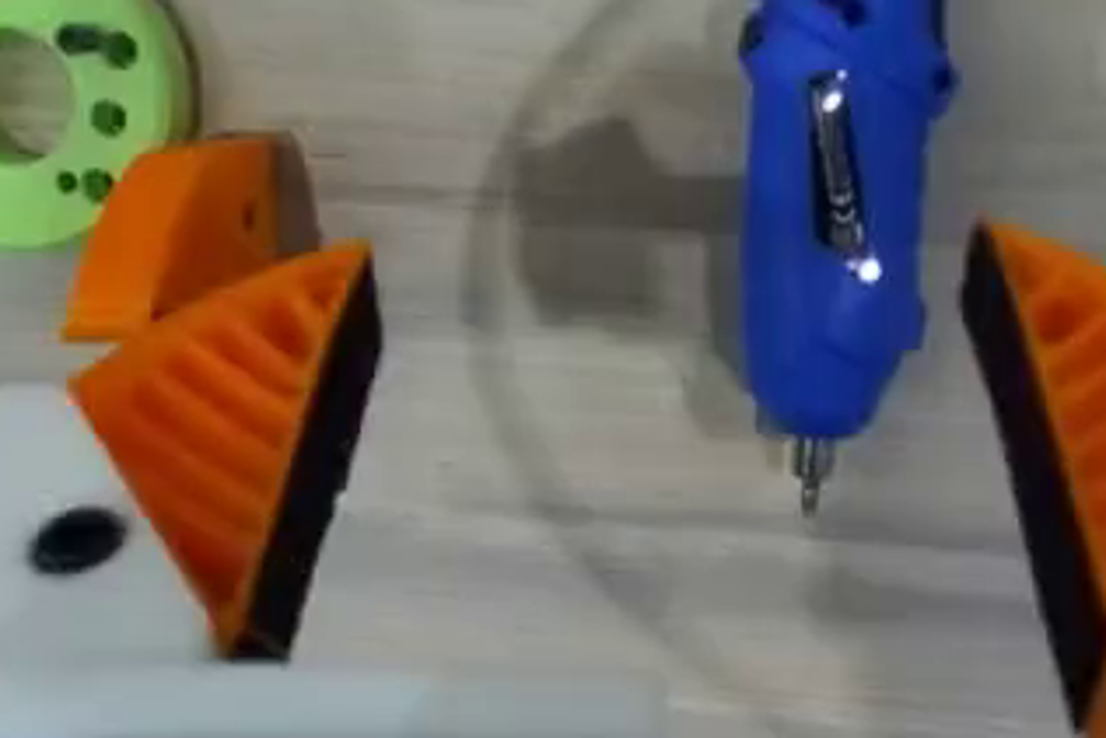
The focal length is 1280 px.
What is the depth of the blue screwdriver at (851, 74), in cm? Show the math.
Actual size ~ 5.2 cm
Endpoints: (746, 72), (953, 76)
Size in the image = sqrt((953 - 746)**2 + (76 - 72)**2) = 207 px
Distance from the camera = focal length * actual size / size in the image = 1280 * 5.2 / 207 = 32.2 cm
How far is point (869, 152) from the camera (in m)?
0.316
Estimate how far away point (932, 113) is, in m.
0.325
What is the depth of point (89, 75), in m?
0.347
